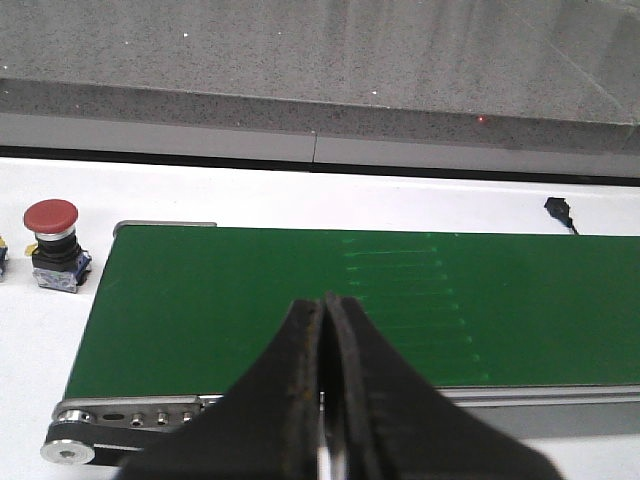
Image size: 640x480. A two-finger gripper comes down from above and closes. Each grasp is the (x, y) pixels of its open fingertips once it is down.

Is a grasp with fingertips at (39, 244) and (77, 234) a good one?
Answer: No

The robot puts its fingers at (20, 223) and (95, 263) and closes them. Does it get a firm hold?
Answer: Yes

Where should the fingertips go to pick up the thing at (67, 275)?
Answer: [[17, 250], [97, 229]]

